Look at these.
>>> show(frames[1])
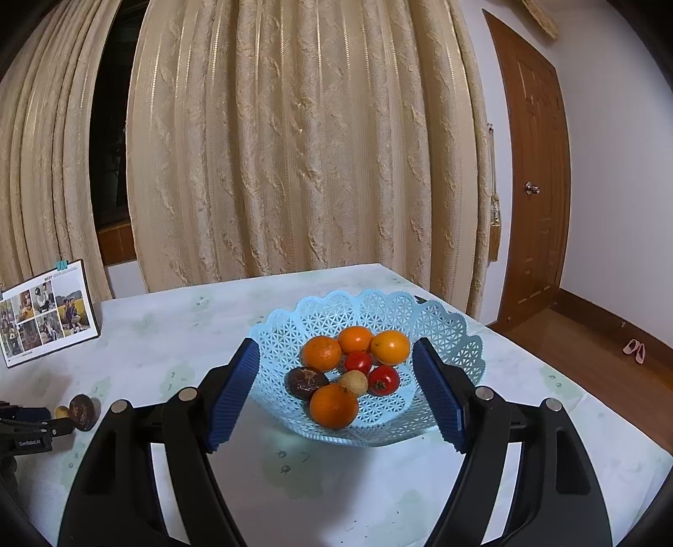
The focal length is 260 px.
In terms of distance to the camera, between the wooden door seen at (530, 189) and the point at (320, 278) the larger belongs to the wooden door seen at (530, 189).
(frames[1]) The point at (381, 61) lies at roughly 23.0in from the camera.
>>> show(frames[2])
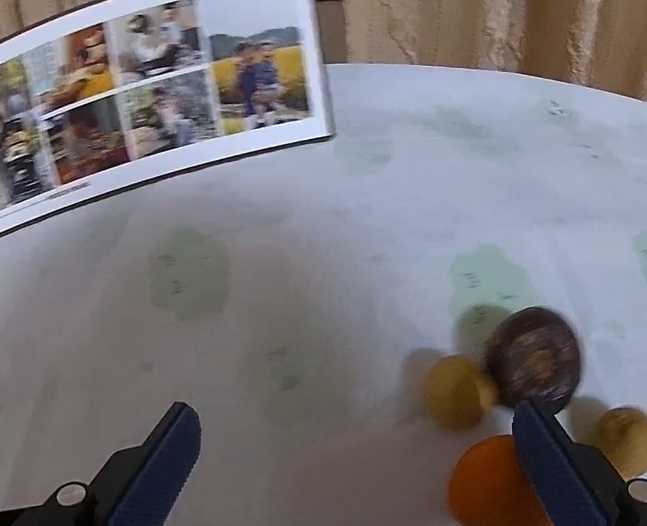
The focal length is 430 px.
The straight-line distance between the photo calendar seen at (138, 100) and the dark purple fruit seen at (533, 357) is 11.4in.
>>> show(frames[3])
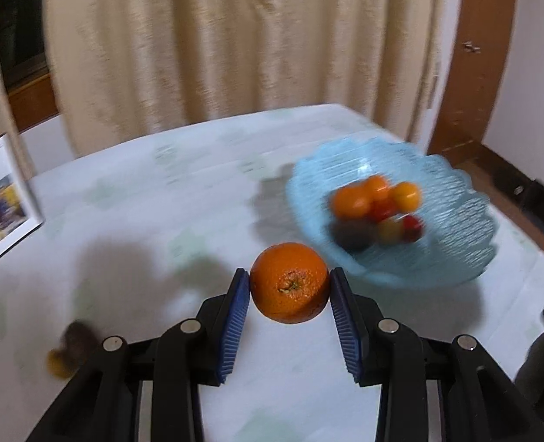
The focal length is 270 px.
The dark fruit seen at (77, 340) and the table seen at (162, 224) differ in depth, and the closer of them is the dark fruit.
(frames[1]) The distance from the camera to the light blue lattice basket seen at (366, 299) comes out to 12.5in.
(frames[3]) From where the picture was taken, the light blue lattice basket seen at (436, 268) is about 8.7in away.
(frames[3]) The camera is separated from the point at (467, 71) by 43.9in.
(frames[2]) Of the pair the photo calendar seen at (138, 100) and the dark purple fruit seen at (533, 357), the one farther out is the photo calendar.
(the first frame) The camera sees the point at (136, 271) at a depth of 25.7in.
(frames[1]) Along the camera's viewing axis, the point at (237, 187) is 26.7in out.
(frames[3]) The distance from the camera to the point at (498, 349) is 6.3in.
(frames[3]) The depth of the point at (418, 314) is 7.9in.
